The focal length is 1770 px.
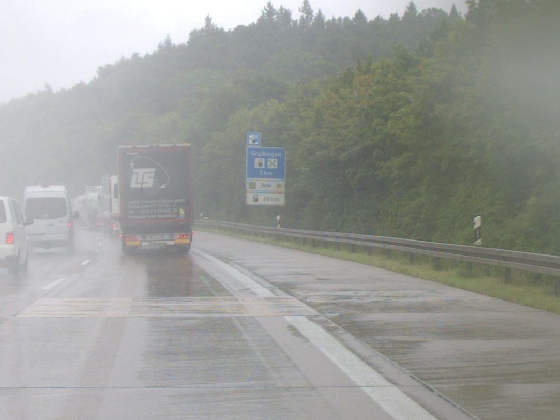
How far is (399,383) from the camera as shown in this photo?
15537mm

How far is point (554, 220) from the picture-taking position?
46.1 metres

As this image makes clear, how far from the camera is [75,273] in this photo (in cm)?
6190

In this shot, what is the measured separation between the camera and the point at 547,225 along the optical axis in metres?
46.5

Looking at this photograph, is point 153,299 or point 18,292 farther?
point 153,299

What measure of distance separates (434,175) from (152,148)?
33.7 ft

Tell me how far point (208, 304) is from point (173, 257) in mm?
2080

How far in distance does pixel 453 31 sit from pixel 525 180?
28625 millimetres

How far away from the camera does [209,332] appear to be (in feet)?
204

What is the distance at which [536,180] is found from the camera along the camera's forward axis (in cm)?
5152

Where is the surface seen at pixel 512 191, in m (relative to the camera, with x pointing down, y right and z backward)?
(-0.54, 6.89, -53.00)

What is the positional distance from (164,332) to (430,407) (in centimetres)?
4894

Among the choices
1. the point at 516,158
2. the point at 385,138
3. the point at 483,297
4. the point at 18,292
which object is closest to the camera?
the point at 483,297

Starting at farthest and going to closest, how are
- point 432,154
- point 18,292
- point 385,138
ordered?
point 385,138, point 432,154, point 18,292

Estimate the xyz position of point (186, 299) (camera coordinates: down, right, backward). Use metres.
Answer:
(3.12, -3.29, -62.30)

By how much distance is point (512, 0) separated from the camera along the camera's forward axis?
211 ft

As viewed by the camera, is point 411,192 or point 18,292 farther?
point 411,192

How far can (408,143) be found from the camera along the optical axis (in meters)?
73.7

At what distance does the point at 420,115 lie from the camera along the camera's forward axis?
239 ft

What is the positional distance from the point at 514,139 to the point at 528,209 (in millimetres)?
2098

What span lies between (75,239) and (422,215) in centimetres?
1427

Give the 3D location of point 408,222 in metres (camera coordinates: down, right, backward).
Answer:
(0.53, 5.39, -74.44)

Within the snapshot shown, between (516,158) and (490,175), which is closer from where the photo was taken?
(516,158)
